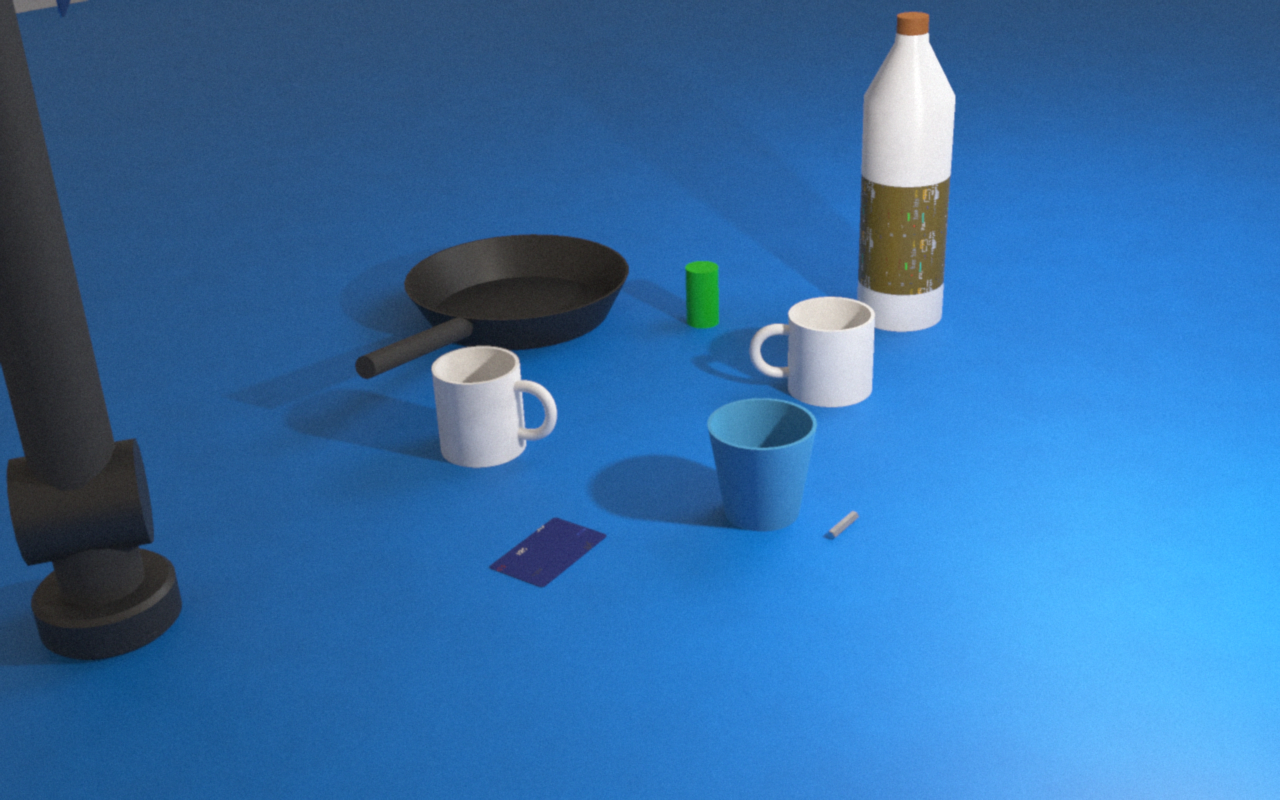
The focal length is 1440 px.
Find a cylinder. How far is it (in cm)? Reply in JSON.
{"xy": [702, 294], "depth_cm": 148.7}
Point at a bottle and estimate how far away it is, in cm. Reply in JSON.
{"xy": [905, 183], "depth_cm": 140.8}
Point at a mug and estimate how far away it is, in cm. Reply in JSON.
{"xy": [485, 407], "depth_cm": 123.7}
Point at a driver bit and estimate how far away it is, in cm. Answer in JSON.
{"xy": [842, 525], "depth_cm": 114.4}
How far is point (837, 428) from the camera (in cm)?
130.0
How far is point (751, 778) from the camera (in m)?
0.90
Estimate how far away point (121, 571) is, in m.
1.04
